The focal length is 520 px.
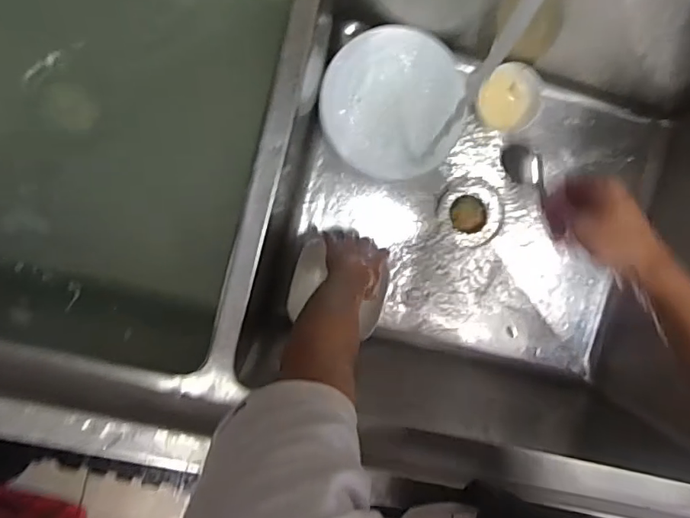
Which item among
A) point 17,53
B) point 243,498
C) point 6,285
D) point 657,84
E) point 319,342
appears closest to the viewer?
point 243,498

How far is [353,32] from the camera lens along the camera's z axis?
0.810 m

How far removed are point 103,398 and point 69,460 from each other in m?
1.045

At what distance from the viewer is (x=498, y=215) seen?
892 mm

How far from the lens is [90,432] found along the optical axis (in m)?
0.499

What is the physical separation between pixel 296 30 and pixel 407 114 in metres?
0.357

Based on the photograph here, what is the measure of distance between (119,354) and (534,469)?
0.528 m

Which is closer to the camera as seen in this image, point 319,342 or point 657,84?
point 319,342

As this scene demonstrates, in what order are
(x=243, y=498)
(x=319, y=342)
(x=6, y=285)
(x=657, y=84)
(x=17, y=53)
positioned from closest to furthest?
(x=243, y=498), (x=319, y=342), (x=6, y=285), (x=17, y=53), (x=657, y=84)

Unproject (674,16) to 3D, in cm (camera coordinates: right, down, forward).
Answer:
(55.8, -41.1, 84.7)

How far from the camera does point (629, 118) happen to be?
84.9 centimetres

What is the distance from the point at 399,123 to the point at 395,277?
0.256m

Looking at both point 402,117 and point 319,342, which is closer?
point 319,342

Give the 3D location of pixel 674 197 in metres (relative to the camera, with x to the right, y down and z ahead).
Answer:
(0.564, -0.105, 0.857)

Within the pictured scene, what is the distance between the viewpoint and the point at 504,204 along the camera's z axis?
89.2cm

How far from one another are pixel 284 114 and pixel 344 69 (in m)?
0.332

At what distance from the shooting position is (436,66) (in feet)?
2.650

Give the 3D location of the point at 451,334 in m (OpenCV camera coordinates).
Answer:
(0.187, 0.132, 0.898)

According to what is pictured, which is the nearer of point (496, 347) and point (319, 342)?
point (319, 342)

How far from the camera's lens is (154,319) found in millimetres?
692

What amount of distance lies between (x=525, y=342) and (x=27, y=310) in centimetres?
75.0

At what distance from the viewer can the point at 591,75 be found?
87.8cm

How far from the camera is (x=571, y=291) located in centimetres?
90.6
